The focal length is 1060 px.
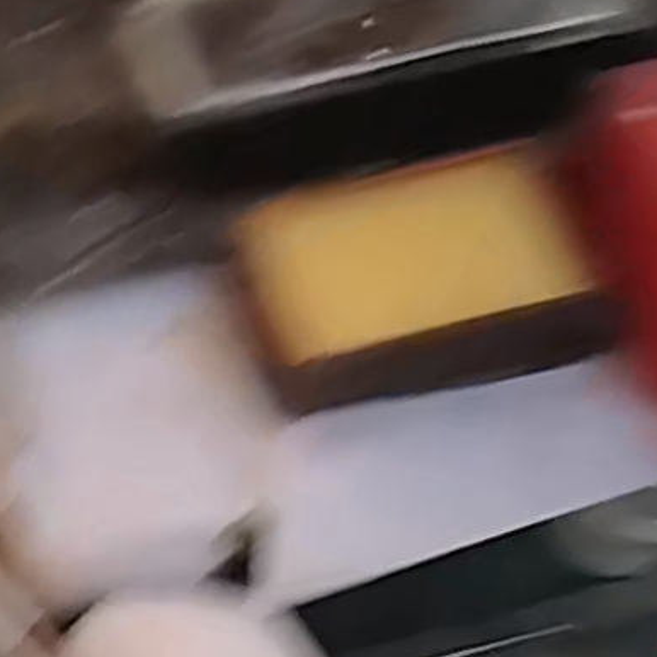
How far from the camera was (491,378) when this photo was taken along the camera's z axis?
0.698 metres

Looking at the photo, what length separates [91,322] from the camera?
0.706 m

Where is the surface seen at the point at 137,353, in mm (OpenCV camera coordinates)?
(-128, 17, 697)

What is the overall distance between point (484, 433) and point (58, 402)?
0.927ft

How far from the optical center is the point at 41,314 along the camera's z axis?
70.9cm

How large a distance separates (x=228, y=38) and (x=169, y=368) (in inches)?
9.27

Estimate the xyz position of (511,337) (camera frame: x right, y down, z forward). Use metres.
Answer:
(0.112, 0.007, 0.673)

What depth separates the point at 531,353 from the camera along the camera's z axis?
688mm

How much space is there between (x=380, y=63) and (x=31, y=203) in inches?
10.07

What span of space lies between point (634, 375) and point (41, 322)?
38.6 centimetres

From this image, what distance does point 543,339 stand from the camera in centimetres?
68.3

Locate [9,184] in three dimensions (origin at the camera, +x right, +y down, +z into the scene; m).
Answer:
(-0.218, -0.097, 0.716)

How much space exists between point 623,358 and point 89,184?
37.1 cm

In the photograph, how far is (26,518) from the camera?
587 mm

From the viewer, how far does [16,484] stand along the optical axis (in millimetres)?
590

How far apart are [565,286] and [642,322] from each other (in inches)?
2.01

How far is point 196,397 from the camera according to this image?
0.691m

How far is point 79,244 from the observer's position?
2.453 ft
